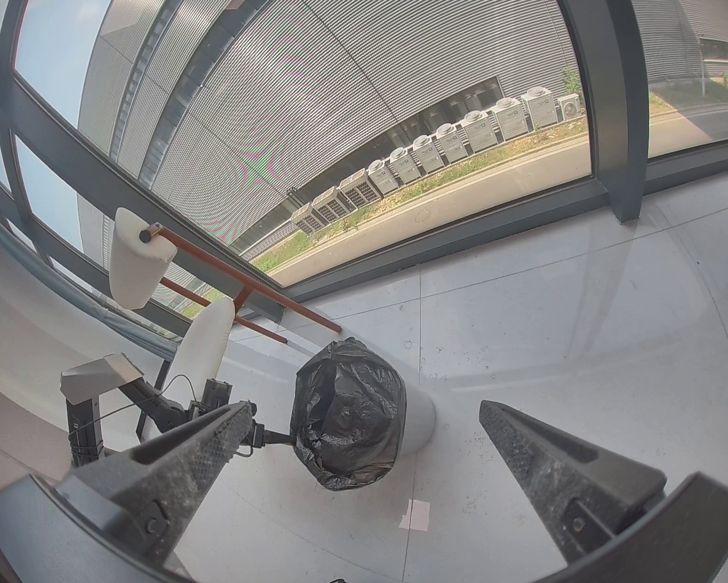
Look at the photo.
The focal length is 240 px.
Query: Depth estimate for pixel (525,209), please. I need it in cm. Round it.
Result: Its depth is about 61 cm.
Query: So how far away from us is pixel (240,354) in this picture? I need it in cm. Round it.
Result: Maybe 135 cm.
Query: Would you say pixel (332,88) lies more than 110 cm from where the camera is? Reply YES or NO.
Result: NO
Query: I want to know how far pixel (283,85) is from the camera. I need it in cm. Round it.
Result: It's 47 cm away.
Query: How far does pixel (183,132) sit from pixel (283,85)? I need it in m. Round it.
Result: Around 0.39 m.
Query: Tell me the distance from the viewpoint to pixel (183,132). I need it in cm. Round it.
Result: It's roughly 57 cm from the lens.
